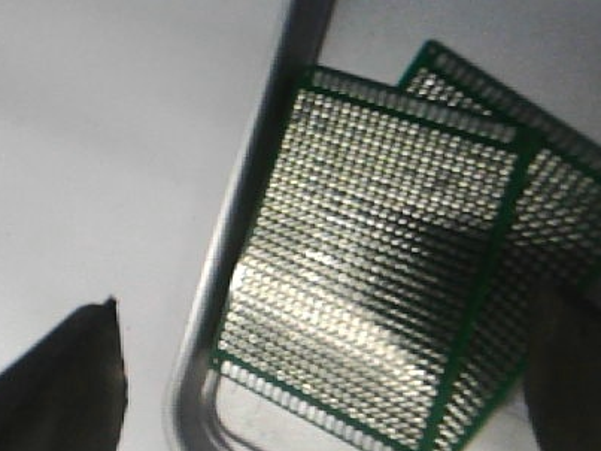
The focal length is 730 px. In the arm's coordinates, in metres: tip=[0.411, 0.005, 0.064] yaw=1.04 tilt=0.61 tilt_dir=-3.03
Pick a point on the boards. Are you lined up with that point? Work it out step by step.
Boards: pixel (330, 321)
Spot straight below the gripper: (421, 313)
Error right in the image: about -0.023 m
Error up in the image: about -0.002 m
Image right, in the arm's axes = (cos(yaw), sin(yaw)) = (cos(1.04), sin(1.04)) = (0.506, 0.862)
Image up, in the arm's axes = (-sin(yaw), cos(yaw)) = (-0.862, 0.506)
Move = error right * image right + error up * image up = -0.023 * (0.506, 0.862) + (-0.002) * (-0.862, 0.506) = (-0.010, -0.021) m
Target = tip + move = (0.411, 0.005) + (-0.010, -0.021) = (0.401, -0.016) m
Length of the move = sqrt((-0.010)^2 + (-0.021)^2) = 0.023 m
Lined up (within 0.02 m)? 0.023 >= 0.02, so no
